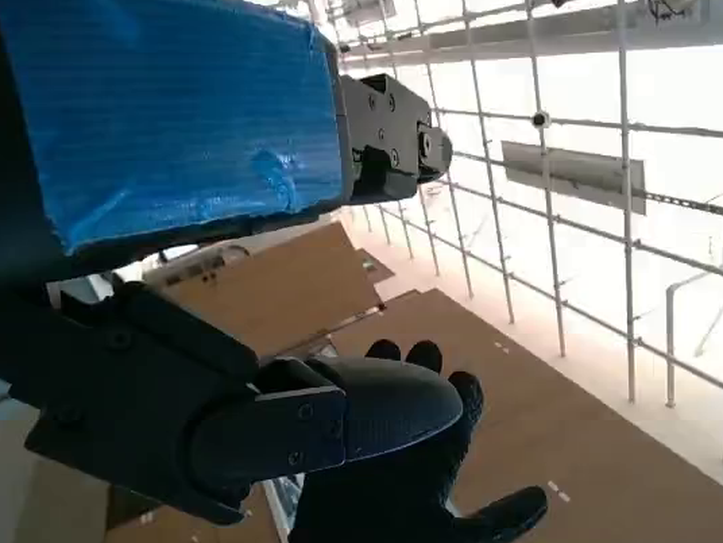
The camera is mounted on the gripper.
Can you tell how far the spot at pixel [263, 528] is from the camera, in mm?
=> 1938 millimetres.
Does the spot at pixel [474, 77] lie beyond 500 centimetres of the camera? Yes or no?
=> No.
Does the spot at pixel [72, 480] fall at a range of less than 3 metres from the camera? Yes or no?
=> Yes.
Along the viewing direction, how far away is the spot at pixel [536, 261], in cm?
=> 337.9 centimetres.
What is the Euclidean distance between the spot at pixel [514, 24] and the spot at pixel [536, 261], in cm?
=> 139.3 centimetres.
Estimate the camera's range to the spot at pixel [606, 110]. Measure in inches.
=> 97.5 inches.
